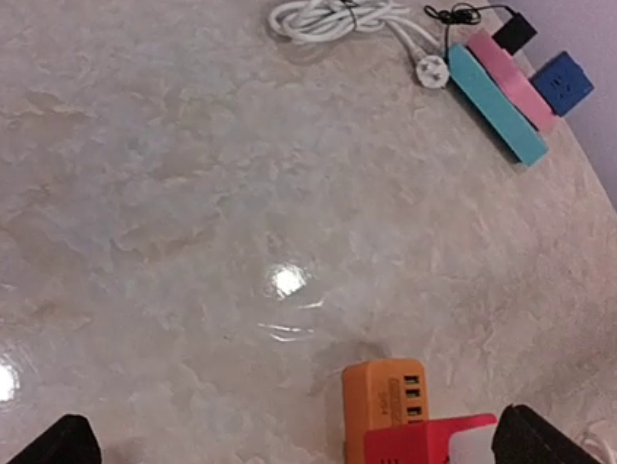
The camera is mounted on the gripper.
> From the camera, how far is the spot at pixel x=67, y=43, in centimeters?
34.2
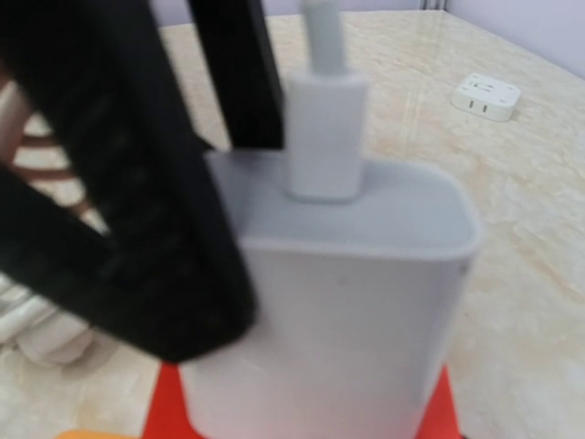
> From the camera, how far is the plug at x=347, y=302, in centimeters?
5.5
